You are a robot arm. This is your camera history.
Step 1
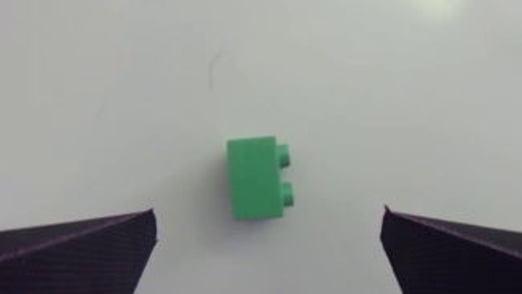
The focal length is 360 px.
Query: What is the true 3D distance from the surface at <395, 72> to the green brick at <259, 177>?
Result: 9.0 centimeters
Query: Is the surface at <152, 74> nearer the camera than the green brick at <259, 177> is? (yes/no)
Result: no
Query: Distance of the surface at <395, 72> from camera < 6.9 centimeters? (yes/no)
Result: no
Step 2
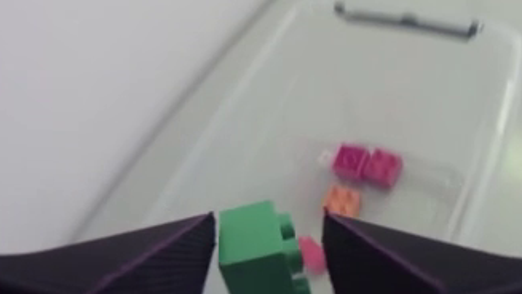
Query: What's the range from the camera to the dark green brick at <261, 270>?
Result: 10.2 centimeters
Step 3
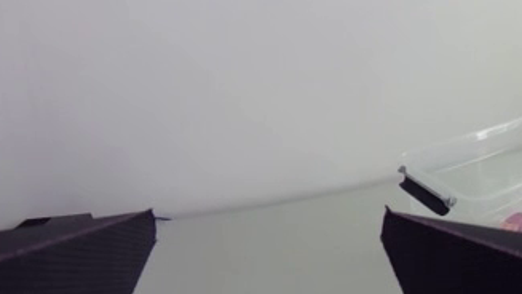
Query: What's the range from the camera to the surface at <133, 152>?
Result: 83.2 centimeters
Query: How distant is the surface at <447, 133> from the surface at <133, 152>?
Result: 75.5 centimeters
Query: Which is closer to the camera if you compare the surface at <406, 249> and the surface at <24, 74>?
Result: the surface at <406, 249>
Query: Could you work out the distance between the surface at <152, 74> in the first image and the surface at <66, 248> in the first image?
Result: 12.7 centimeters
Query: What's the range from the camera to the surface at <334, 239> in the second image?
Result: 9.6 centimeters
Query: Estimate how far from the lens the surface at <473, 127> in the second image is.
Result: 35.3 centimeters
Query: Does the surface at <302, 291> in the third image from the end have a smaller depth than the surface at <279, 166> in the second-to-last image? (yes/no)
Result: yes
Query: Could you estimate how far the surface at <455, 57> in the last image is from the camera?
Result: 73.3 centimeters
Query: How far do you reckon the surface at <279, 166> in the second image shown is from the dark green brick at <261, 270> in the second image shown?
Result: 33.3 centimeters
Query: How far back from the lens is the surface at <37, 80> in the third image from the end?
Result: 17.8 centimeters
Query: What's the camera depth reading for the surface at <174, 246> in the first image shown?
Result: 16.9 centimeters
